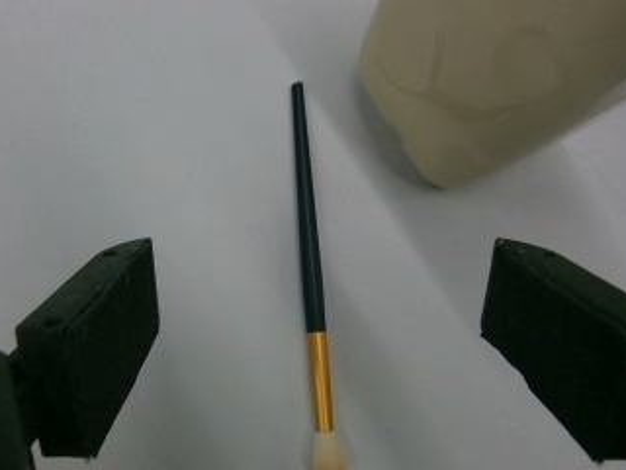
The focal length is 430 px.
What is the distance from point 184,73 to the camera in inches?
7.11

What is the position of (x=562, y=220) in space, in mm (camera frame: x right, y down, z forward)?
(110, -7, 196)

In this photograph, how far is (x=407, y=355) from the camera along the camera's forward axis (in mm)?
168

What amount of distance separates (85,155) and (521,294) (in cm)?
16.0

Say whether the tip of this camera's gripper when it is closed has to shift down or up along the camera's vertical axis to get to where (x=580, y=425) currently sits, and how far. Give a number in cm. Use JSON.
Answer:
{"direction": "down", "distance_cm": 2.6}

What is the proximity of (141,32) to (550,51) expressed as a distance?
160 millimetres

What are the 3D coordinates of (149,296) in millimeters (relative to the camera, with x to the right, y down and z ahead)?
(-37, 14, 93)

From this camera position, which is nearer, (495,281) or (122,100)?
(495,281)

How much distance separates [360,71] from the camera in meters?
0.186

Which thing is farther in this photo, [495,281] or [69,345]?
[495,281]

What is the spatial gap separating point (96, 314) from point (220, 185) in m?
0.108

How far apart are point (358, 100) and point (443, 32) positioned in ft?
0.214

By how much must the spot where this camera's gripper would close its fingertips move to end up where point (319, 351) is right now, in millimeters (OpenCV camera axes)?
(2, 36, 45)

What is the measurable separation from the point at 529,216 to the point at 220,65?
0.151m

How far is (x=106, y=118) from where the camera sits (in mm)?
170

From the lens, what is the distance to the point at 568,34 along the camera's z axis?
0.326 feet

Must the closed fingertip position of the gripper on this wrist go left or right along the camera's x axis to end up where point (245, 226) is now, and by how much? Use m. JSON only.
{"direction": "left", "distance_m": 0.028}

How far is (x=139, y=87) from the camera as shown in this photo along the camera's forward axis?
17.6cm

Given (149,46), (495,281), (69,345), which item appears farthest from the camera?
(149,46)

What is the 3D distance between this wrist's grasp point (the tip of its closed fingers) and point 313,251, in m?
0.055

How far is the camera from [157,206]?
16.5 centimetres

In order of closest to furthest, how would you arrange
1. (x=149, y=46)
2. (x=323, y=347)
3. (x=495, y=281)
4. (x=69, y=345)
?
1. (x=69, y=345)
2. (x=495, y=281)
3. (x=323, y=347)
4. (x=149, y=46)

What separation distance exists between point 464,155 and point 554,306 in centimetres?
8.1

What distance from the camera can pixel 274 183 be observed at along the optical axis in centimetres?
17.6

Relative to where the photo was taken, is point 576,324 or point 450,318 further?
point 450,318

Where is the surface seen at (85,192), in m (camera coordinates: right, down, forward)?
(-0.090, -0.017, 0.161)

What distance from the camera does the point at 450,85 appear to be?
0.448ft
